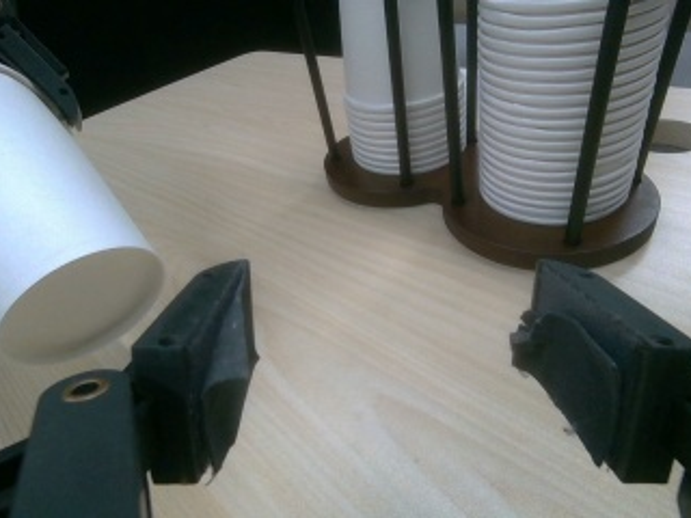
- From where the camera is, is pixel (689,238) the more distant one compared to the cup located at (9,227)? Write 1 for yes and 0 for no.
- 1
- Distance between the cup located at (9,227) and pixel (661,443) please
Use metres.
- Close to 0.162 metres.
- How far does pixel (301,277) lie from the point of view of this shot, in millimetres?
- Depth: 248 millimetres.
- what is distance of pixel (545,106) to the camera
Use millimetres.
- Close to 191 millimetres.
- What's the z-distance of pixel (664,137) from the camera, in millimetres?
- Looks like 297 millimetres.
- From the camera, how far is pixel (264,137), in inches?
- It's roughly 15.9 inches from the lens.
